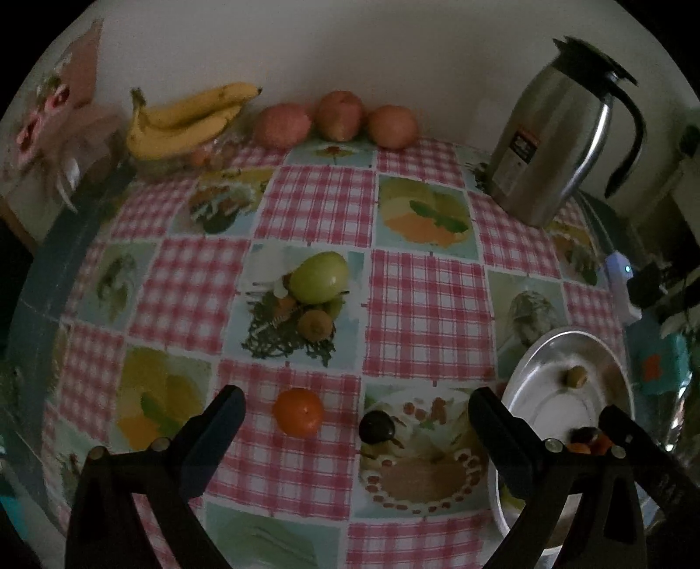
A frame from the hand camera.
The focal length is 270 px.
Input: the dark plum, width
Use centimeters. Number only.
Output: 2.6
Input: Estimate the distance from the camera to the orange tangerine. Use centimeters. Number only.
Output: 17.1
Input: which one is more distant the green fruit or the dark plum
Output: green fruit
